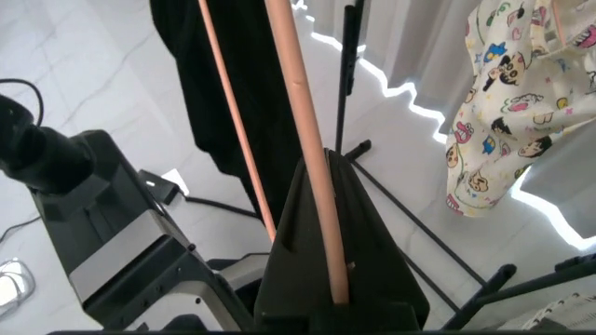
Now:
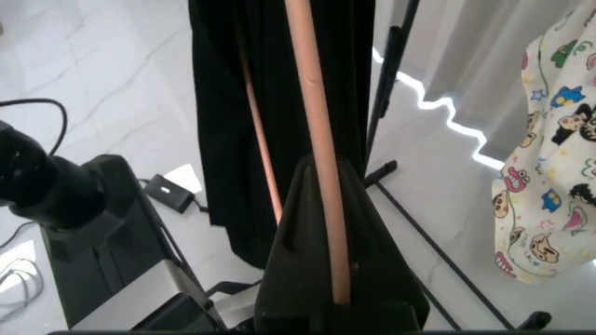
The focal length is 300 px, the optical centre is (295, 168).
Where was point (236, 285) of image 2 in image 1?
[225, 261]
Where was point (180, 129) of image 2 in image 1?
[161, 126]
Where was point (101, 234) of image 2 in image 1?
[90, 196]
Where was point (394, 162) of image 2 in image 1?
[368, 141]
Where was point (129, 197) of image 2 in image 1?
[113, 161]
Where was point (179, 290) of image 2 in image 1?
[163, 232]
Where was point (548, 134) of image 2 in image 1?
[481, 85]
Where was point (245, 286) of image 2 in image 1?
[233, 261]
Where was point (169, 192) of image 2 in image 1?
[154, 185]
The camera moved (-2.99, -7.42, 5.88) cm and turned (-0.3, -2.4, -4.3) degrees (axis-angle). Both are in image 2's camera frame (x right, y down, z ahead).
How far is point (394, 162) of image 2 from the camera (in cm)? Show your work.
Match in image 1: (368, 141)
Lens distortion: small
Without the rotation = (368, 141) rotated by (0.3, 2.4, 4.3) degrees = (383, 145)
Shift in y = 145 - 162 = -17 px
Pixels from centre = 145 - 168 = -23 px
Depth = (focal length * move down - pixels from centre * move ahead) / shift = (300 * (-7.42) - (-23) * 5.88) / (-17) = (-2226 - (-135.24)) / (-17) = -2090.76 / (-17) = 123.0 cm
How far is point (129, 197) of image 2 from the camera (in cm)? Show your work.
Match in image 1: (113, 161)
Lens distortion: small
Without the rotation = (113, 161) rotated by (0.3, 2.4, 4.3) degrees = (131, 147)
Shift in y = 147 - 197 = -50 px
Pixels from centre = 147 - 168 = -21 px
Depth = (focal length * move down - pixels from centre * move ahead) / shift = (300 * (-7.42) - (-21) * 5.88) / (-50) = (-2226 - (-123.48)) / (-50) = -2102.52 / (-50) = 42.1 cm
